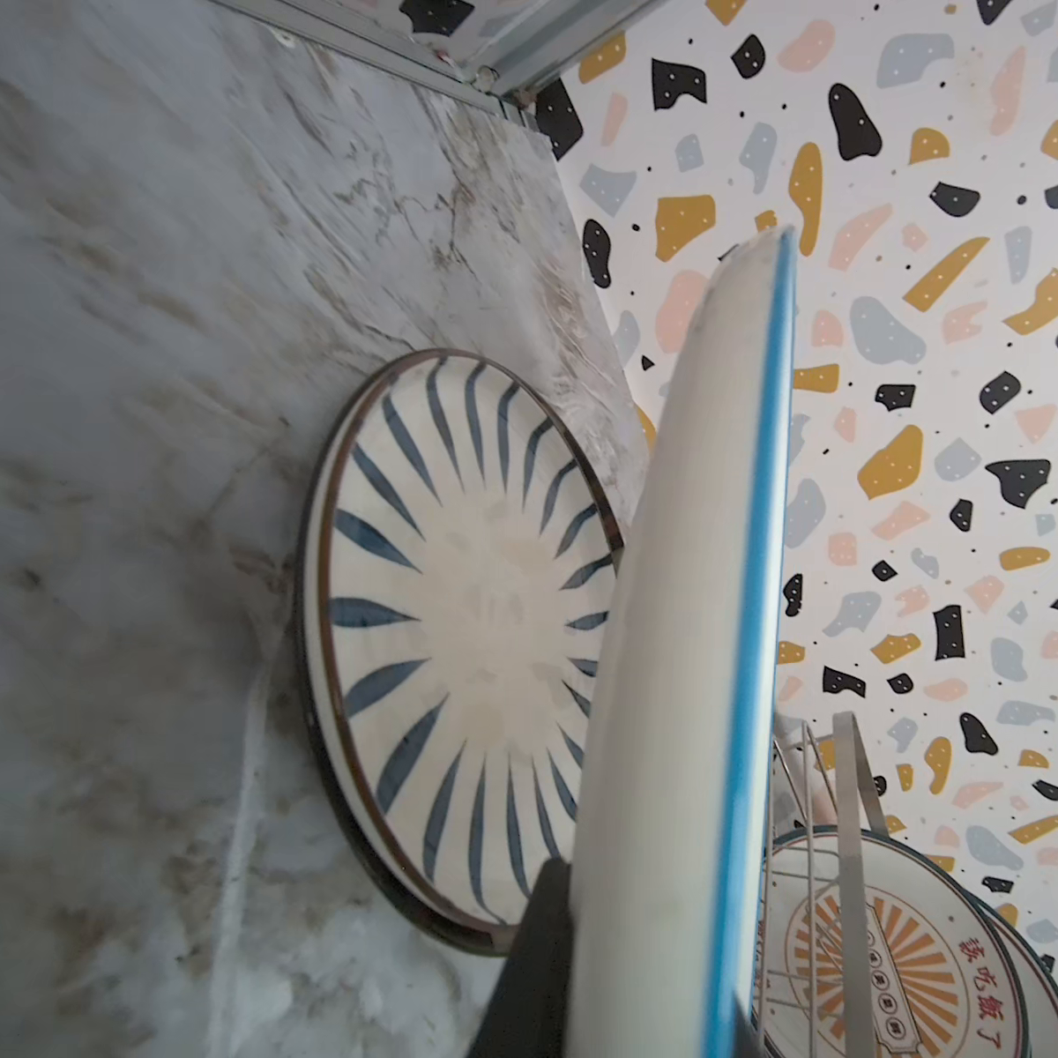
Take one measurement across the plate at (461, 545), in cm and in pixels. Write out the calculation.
Actual span ≈ 19.1 cm
Opposite edges: (401, 909), (491, 360)
Span in pixels = √((491 - 401)² + (909 - 360)²) = 556 px
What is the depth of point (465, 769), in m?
0.204
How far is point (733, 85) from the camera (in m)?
0.422
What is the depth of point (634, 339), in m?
0.514
